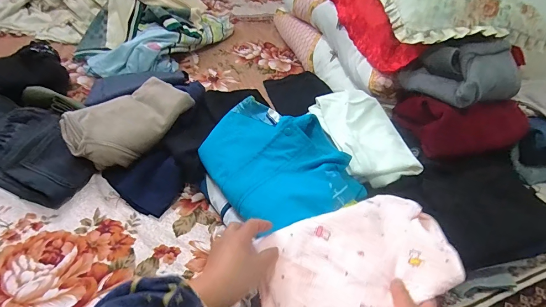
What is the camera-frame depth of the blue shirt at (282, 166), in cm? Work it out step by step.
Edge pixels: (236, 104), (330, 212)
Actual size across the view ≈ 27.0 cm
Apparent size = sqrt((330 - 236)^2 + (212 - 104)^2) = 143 px
Focal length ≈ 310 px
Distance from the camera = focal length * actual size / apparent size = 310 * 27.0 / 143 = 58.5 cm
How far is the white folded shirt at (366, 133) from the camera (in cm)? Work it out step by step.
Edge pixels: (333, 92), (394, 181)
Actual size across the view ≈ 23.6 cm
Apparent size = sqrt((394 - 333)^2 + (181 - 92)^2) = 108 px
Distance from the camera = focal length * actual size / apparent size = 310 * 23.6 / 108 = 67.7 cm
